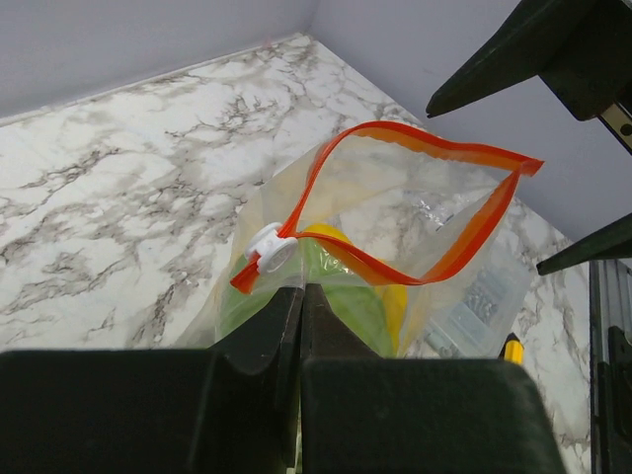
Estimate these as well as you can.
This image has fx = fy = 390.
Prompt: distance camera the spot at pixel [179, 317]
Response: 13.2 inches

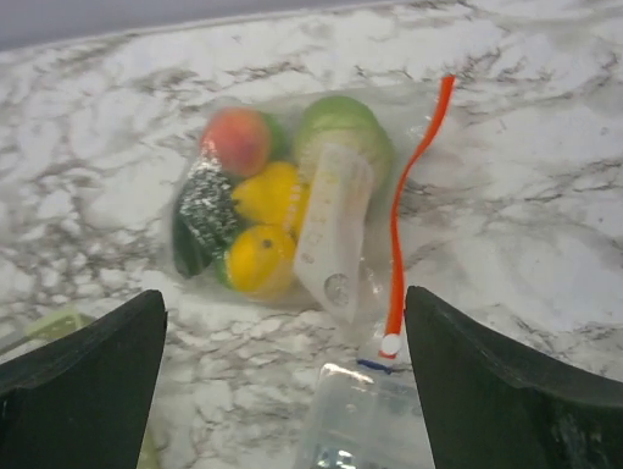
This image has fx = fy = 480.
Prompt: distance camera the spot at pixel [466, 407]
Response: 3.7 inches

